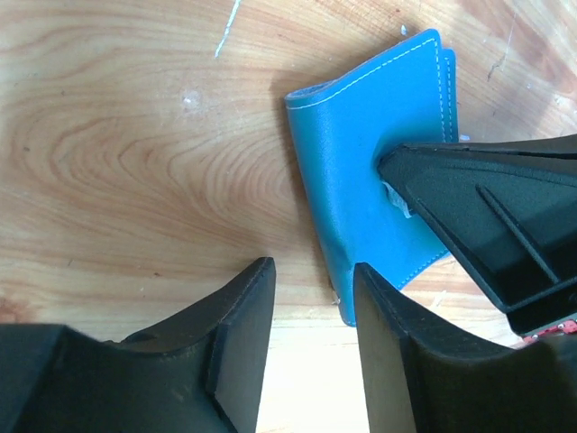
[request] Tell which is farther away: point <555, 119> or the closed card holder at <370, 179>.
[reply] Point <555, 119>.
[request] please estimate depth for point <412, 129>
[reply] Around 15 cm.
[request] Which is nearest the camera out of point <224, 293> and point <356, 261>?
[reply] Point <224, 293>.
[request] How far off is point <543, 323> from whoever took this picture?
[reply] Around 14 cm.
